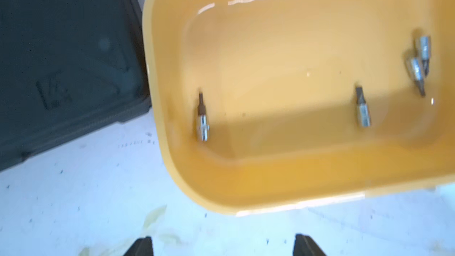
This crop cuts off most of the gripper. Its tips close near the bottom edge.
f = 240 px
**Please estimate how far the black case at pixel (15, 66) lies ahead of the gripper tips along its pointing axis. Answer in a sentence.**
The forward distance from the fingertips along the gripper's pointing direction to the black case is 83 mm.

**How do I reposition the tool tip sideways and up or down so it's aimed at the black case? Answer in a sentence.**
Along its own axes, the gripper should go toward the black case by 128 mm left and 45 mm up.

